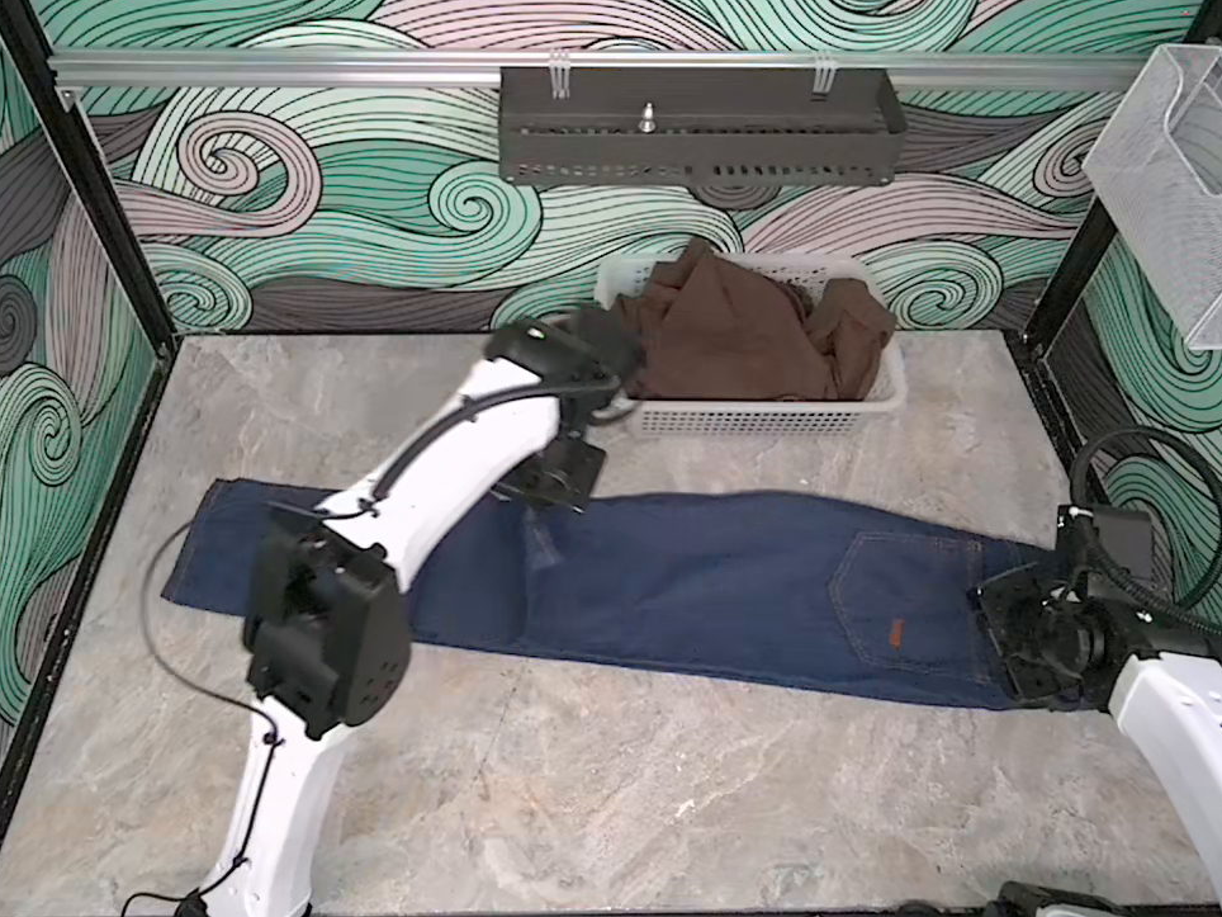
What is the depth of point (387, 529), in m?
0.55
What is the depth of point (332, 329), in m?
1.28
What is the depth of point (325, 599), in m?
0.58
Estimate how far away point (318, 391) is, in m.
1.19
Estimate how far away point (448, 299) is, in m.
1.25
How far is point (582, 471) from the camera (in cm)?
82.6
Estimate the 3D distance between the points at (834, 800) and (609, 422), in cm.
41.7
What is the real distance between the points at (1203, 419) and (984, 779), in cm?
46.2
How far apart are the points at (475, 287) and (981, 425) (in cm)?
67.3
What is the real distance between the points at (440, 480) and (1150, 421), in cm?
90.9
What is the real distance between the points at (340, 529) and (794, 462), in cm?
70.3
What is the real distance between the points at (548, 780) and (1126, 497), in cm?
77.9
